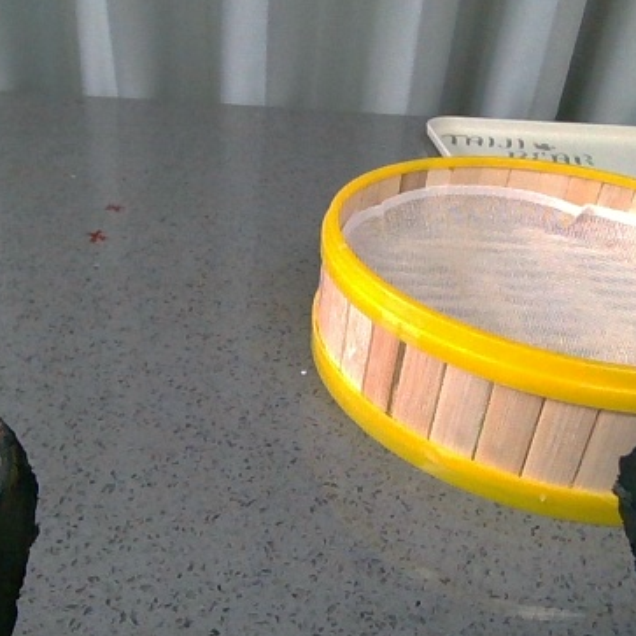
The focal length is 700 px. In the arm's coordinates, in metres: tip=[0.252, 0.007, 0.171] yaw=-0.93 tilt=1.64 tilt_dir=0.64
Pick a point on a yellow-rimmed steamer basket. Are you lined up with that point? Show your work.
Yellow-rimmed steamer basket: pixel (526, 424)
Where the gripper would land if lowered vertically: below the picture
Error right in the picture ≈ 0.087 m
Error up in the picture ≈ 0.122 m
Picture right, in the arm's axes = (cos(yaw), sin(yaw)) = (cos(-0.93), sin(-0.93)) = (0.598, -0.802)
Picture up, in the arm's axes = (-sin(yaw), cos(yaw)) = (0.802, 0.598)
Move = error right × picture right + error up × picture up = 0.087 × (0.598, -0.802) + 0.122 × (0.802, 0.598) = (0.150, 0.003) m
New position = tip + move = (0.252, 0.007) + (0.150, 0.003) = (0.402, 0.010) m
Length of the move = √(0.150² + 0.003²) = 0.150 m
Lined up (within 0.02 m)? 0.150 ≥ 0.02, so no
